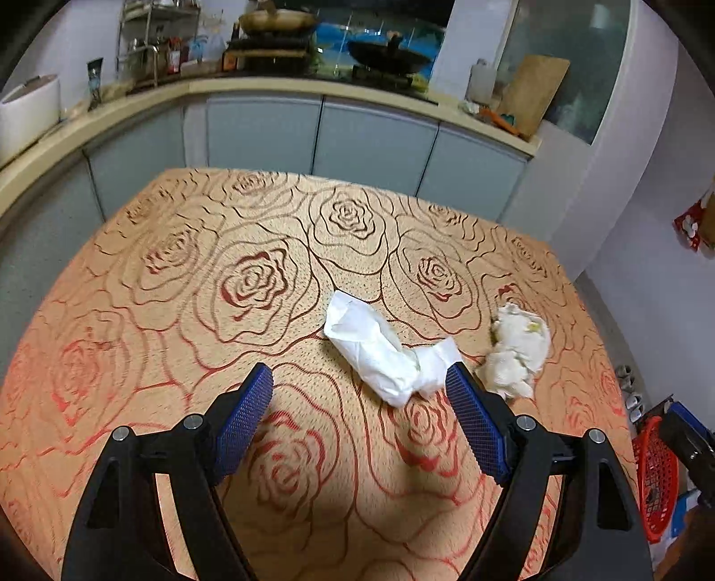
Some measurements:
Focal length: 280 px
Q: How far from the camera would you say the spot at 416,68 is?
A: ~28.8in
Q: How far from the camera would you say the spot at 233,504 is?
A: ~4.2in
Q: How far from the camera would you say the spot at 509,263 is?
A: ~12.5in
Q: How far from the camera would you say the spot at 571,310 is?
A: ~11.2in
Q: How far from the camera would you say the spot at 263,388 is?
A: ~4.2in
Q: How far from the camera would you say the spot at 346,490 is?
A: ~5.0in
